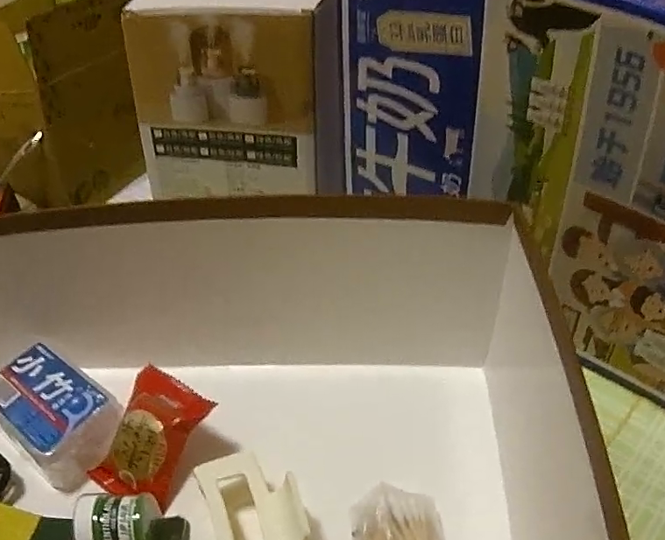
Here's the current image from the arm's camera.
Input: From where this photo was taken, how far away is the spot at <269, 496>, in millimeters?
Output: That's 283 mm.
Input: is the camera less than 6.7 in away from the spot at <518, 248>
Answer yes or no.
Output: no
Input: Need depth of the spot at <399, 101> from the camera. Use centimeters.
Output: Around 37.9 cm.
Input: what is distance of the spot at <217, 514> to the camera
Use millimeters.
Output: Approximately 278 mm.
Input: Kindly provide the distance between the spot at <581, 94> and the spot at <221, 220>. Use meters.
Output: About 0.191 m, straight-line.
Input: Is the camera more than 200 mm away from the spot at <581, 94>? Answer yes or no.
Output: yes
